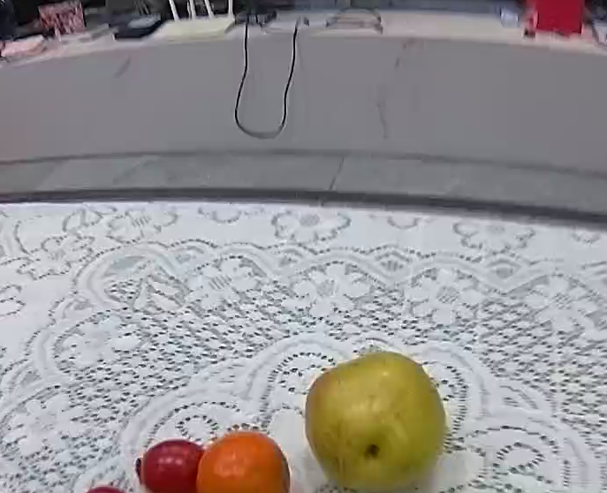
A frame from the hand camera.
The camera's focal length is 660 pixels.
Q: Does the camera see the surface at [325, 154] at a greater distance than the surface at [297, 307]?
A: Yep
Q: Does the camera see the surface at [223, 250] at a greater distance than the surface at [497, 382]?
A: Yep
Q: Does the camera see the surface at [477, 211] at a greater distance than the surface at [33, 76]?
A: Nope
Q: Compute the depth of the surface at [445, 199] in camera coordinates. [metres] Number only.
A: 1.42
